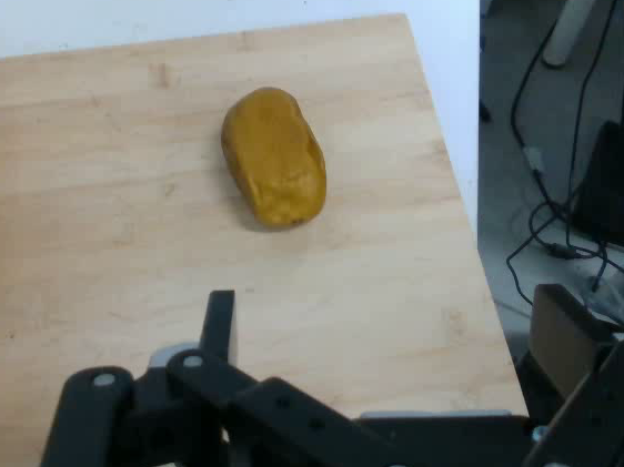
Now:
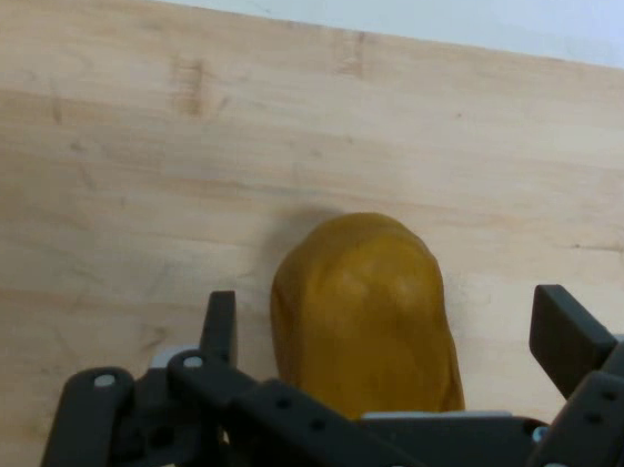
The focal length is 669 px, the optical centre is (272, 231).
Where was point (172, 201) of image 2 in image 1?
[164, 125]
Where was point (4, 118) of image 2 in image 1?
[72, 109]
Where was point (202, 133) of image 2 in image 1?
[172, 93]
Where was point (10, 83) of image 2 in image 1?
[71, 95]
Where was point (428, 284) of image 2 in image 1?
[287, 103]
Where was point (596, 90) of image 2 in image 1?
[371, 28]
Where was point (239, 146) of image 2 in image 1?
[192, 95]
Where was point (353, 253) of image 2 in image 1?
[249, 98]
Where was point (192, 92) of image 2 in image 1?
[162, 77]
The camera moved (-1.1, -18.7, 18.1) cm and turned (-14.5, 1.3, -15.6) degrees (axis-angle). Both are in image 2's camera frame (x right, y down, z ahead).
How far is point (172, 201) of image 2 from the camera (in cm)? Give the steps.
Same point in image 1: (164, 125)
Lens distortion: small
Without the rotation = (164, 125) rotated by (14.5, -1.3, 15.6) degrees = (199, -89)
Disparity in y = -89 - 201 = -290 px
Pixels from centre = -89 - 231 = -320 px
Depth = (focal length × move down - pixels from centre × move ahead) / disparity = (669 × (-18.7) - (-320) × 18.1) / (-290) = (-12510.3 - (-5792)) / (-290) = -6718.3 / (-290) = 23.2 cm
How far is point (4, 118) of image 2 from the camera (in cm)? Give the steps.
Same point in image 1: (72, 109)
Lens distortion: small
Without the rotation = (72, 109) rotated by (14.5, -1.3, 15.6) degrees = (105, -137)
Disparity in y = -137 - 118 = -255 px
Pixels from centre = -137 - 231 = -368 px
Depth = (focal length × move down - pixels from centre × move ahead) / disparity = (669 × (-18.7) - (-368) × 18.1) / (-255) = (-12510.3 - (-6660.8)) / (-255) = -5849.5 / (-255) = 22.9 cm
